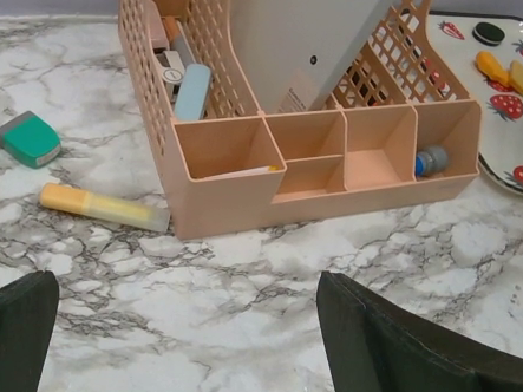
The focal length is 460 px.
In a horizontally flipped print of this photo, which half, left or right, should you tell a friend to check for the green eraser? Return JSON.
=> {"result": "right"}
Which side of the gripper, from the camera's view, would a correct description put the green eraser on, left or right? Return JSON.
=> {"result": "left"}
Pushing the peach organizer near <340, 159> from its left side in the image, would it travel toward the middle or the edge of the photo? Return JSON.
=> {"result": "the edge"}
